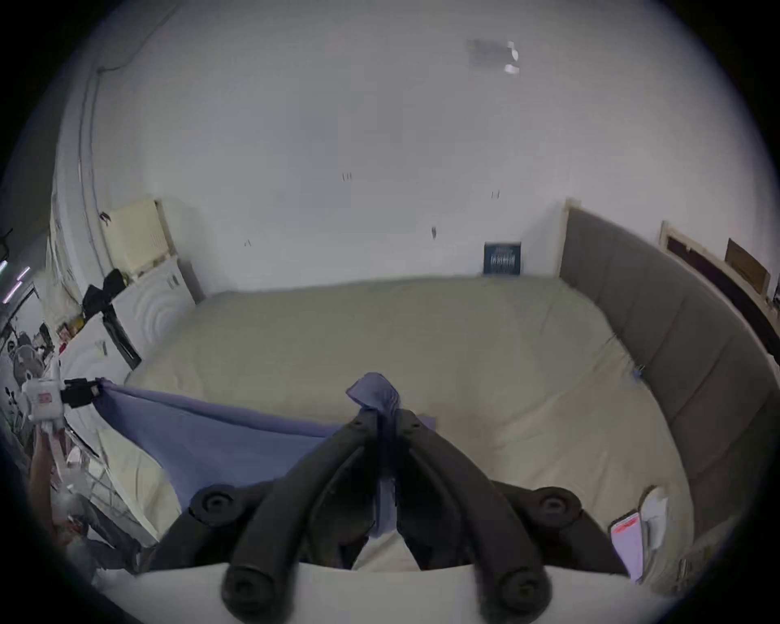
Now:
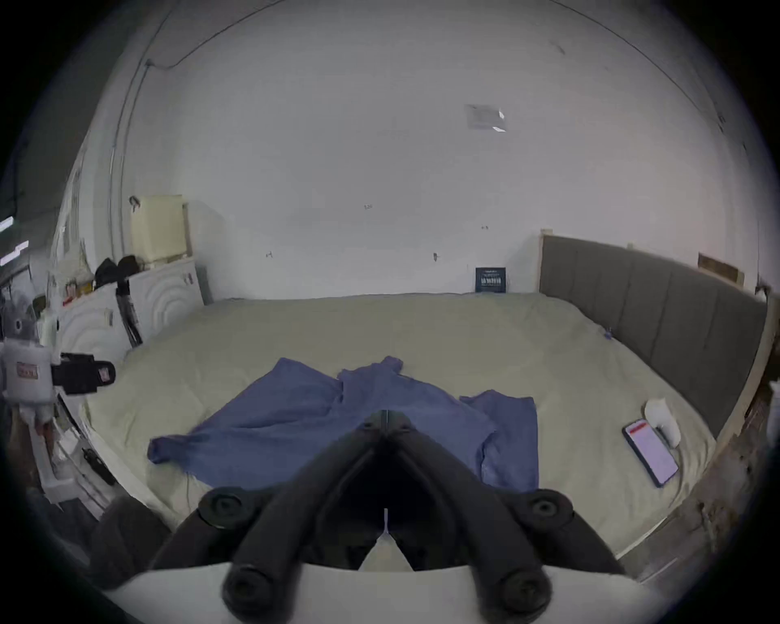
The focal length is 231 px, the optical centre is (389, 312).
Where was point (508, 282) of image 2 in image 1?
[523, 261]
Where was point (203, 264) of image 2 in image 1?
[187, 259]
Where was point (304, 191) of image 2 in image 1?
[272, 169]
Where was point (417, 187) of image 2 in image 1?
[406, 147]
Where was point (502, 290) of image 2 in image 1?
[516, 271]
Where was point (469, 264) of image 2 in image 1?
[477, 240]
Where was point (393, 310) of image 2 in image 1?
[381, 310]
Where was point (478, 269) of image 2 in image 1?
[487, 246]
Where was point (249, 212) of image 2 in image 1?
[220, 201]
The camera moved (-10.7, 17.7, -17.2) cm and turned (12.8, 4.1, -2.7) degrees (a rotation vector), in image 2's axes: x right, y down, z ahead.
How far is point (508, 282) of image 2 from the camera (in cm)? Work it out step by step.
Match in image 1: (523, 261)
Lens distortion: too large to triangulate
Depth: about 117.3 cm
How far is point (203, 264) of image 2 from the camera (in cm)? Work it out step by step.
Match in image 1: (187, 259)
Lens distortion: too large to triangulate
Depth: about 131.9 cm
